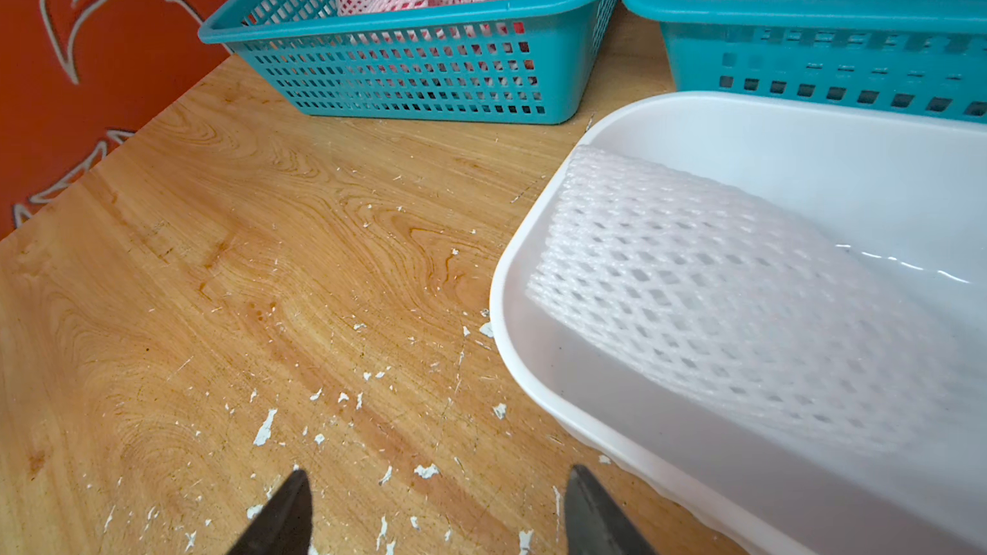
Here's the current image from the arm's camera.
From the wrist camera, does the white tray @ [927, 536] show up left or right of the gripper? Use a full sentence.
With the gripper as reference, the white tray @ [927, 536] sits to the right.
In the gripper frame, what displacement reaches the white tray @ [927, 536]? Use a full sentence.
The fingertips will meet the white tray @ [927, 536] after a gripper-frame move of 16.4 cm right, 6.0 cm down and 2.8 cm forward.
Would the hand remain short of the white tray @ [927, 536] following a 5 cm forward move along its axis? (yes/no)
no
